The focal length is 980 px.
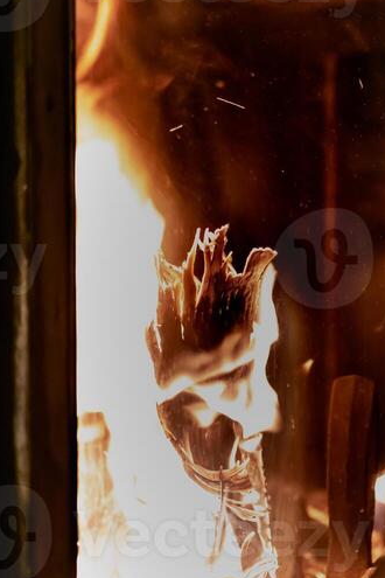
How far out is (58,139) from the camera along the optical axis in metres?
1.90

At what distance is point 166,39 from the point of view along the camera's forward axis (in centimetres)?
206

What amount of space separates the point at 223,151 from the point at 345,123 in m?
0.29

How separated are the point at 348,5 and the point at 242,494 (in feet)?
3.66

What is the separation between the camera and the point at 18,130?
189cm

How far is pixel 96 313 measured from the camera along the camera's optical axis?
202 cm

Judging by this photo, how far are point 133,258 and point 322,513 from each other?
2.47 feet

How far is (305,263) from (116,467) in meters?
0.62

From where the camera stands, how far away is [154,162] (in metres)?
2.07

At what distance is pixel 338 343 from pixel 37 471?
29.3 inches

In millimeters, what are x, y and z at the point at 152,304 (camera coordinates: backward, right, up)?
(-2072, -85, -32)

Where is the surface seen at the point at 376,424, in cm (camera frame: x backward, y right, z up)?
(-221, 42, -31)

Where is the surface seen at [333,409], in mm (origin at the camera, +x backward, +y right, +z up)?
(-2261, 325, -278)

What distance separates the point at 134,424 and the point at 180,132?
2.06ft

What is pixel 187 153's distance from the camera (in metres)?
2.10

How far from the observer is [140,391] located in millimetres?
2072

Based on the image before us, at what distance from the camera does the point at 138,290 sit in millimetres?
2055

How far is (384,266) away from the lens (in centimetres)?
220
